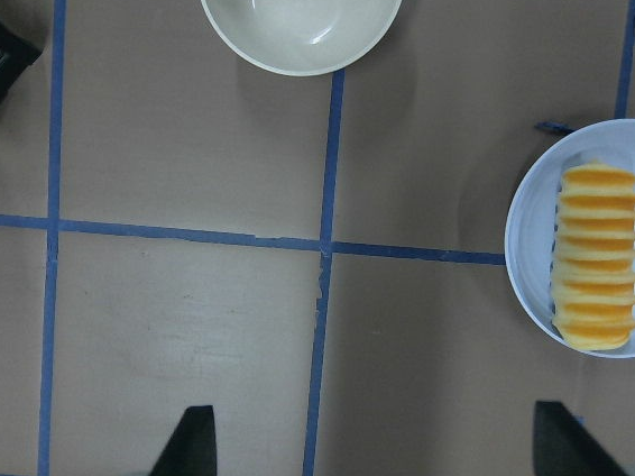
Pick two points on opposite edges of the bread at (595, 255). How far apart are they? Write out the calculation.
Physical size ≈ 15.1 cm
Opposite edges: (595, 162), (595, 349)
Size in pixels = 349 - 162 = 187 px
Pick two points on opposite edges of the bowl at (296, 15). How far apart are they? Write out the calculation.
Physical size ≈ 13.5 cm
Opposite edges: (208, 16), (394, 16)
Size in pixels = 394 - 208 = 186 px
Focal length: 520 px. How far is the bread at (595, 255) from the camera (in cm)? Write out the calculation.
Distance from the camera = focal length × physical size / size in pixels = 520 × 15.1 / 187 = 42.0 cm
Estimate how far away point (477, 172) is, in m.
0.454
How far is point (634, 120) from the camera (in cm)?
42.2
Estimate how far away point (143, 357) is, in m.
0.467
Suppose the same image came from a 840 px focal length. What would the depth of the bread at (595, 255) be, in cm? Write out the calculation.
Distance from the camera = focal length × physical size / size in pixels = 840 × 15.1 / 187 = 67.8 cm
